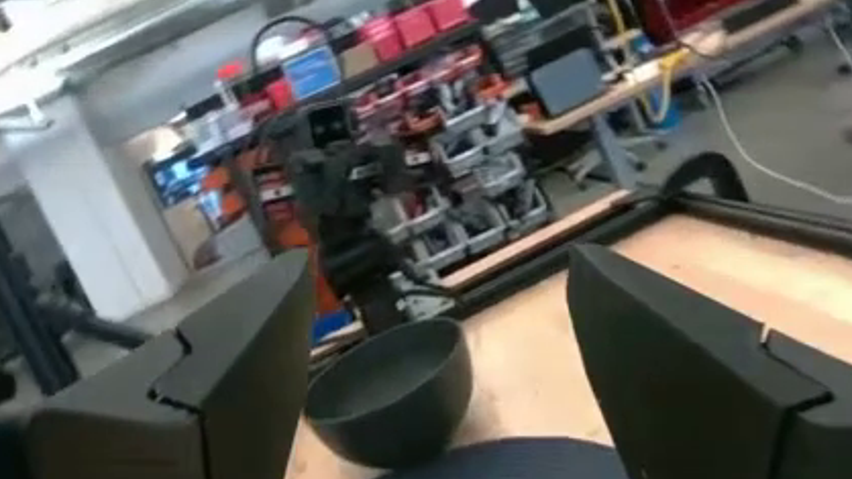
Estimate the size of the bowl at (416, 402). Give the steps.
True span ≈ 12.4 cm
Edge pixels: (319, 433), (469, 369)
Span in the image = √((469 − 319)² + (433 − 369)²) = 163 px
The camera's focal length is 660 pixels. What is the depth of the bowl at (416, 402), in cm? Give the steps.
Distance = focal length × true span ÷ span in the image = 660 × 12.4 ÷ 163 = 50.2 cm
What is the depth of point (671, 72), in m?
2.349
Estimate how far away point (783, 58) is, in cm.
512.1
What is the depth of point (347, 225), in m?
0.737
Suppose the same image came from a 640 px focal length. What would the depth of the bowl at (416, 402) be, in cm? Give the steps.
Distance = focal length × true span ÷ span in the image = 640 × 12.4 ÷ 163 = 48.7 cm
